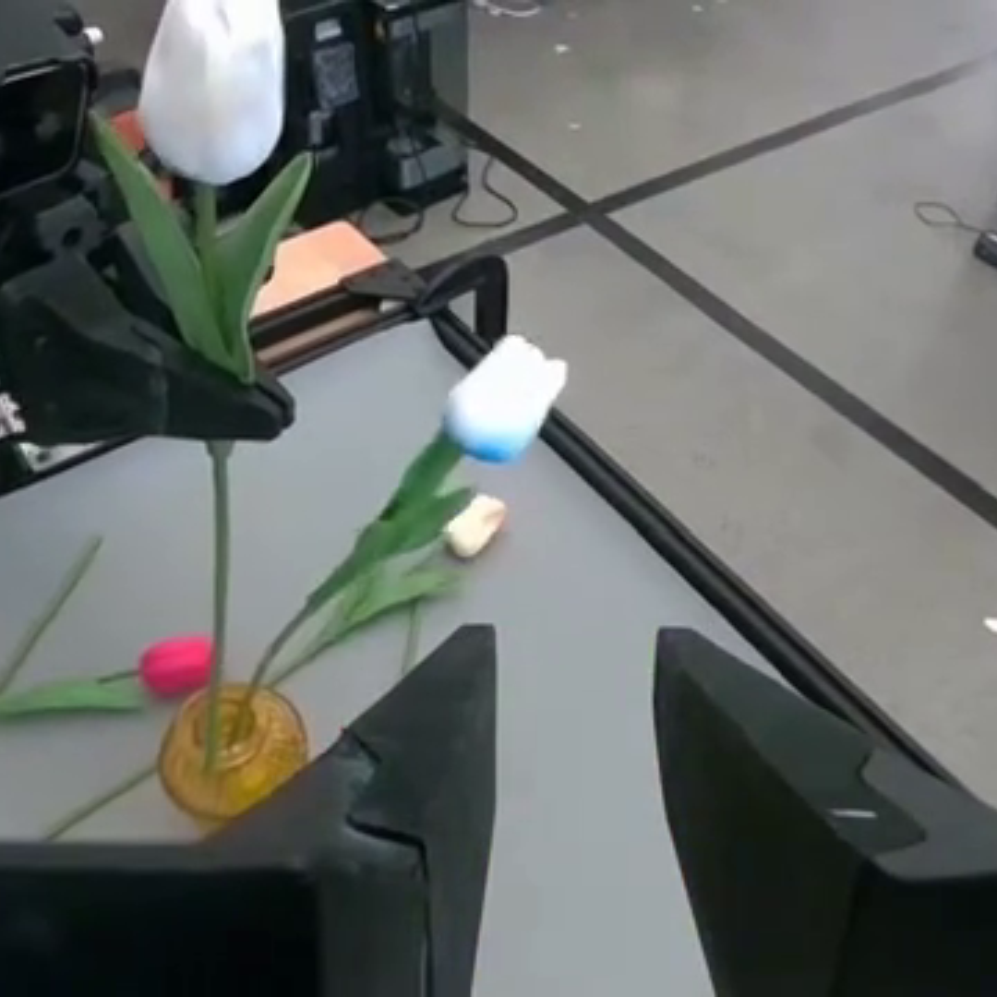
Operator: What lateral and vertical jog brings the TCP onto the line toward the white artificial tulip located at (211, 92), in millimetres? Answer in a sentence.
Robot: I'd say 73 millimeters left and 71 millimeters up.
